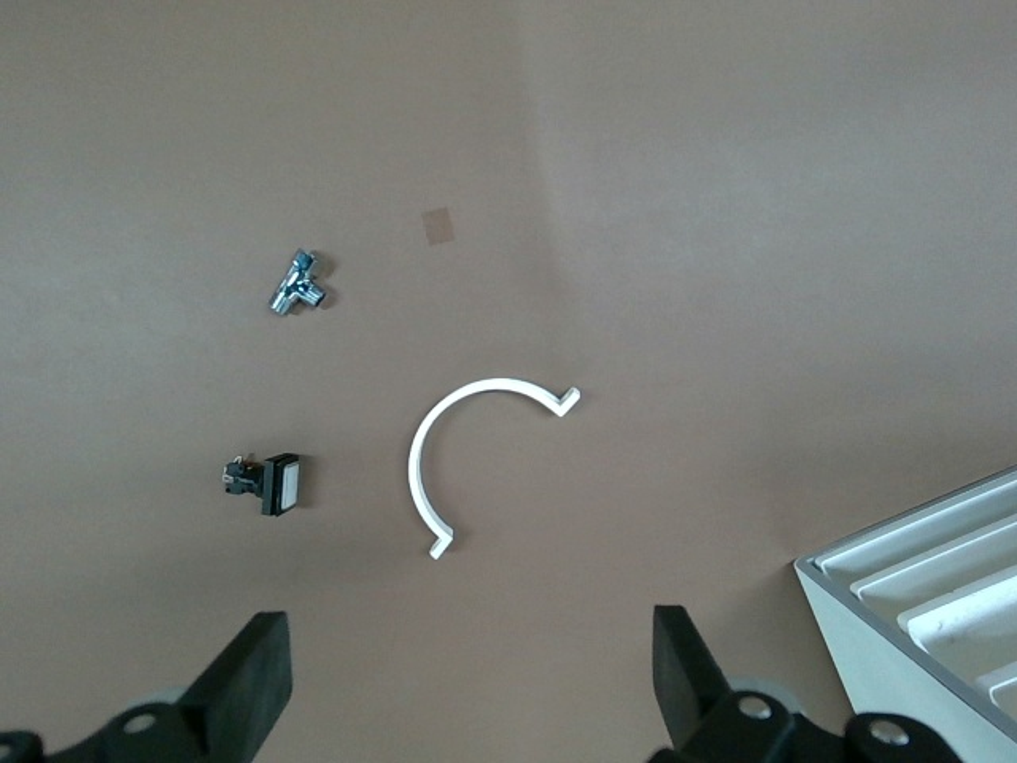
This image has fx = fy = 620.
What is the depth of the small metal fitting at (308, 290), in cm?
51.9
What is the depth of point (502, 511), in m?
0.57
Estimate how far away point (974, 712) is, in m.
0.35
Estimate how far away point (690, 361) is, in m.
0.57
